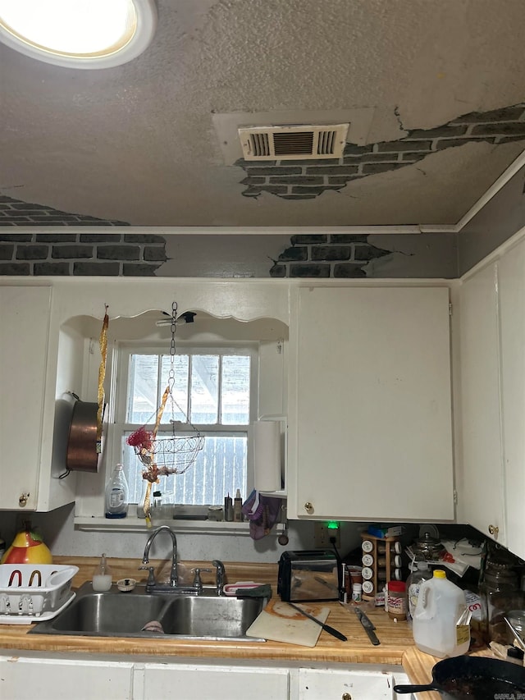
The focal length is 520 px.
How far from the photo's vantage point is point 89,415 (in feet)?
7.52

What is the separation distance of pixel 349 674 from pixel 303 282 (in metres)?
1.45

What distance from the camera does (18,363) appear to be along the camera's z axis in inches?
86.4

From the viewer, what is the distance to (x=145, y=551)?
2.23 m

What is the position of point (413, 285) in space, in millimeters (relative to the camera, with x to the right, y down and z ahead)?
(634, -268, 2156)

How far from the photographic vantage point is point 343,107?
4.40ft

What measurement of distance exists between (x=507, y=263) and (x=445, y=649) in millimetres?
1247

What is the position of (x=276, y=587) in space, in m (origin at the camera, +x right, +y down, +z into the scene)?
(0.06, 1.05, 2.27)

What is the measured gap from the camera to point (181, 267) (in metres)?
2.24

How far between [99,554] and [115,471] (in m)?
0.38

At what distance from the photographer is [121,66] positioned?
3.86 feet

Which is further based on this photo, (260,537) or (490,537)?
(260,537)

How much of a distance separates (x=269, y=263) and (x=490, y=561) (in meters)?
1.43

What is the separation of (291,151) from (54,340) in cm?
131

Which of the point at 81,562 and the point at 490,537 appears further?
the point at 81,562

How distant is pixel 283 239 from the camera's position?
88.3 inches

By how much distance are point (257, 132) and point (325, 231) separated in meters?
0.83

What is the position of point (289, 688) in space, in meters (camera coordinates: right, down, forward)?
(0.09, 1.12, 1.70)

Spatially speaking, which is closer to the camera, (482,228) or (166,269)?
(482,228)

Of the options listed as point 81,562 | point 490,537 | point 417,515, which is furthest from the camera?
point 81,562

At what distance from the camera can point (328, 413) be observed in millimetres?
2092

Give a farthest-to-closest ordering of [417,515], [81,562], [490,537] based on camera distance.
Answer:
[81,562]
[417,515]
[490,537]

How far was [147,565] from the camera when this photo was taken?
2283 millimetres
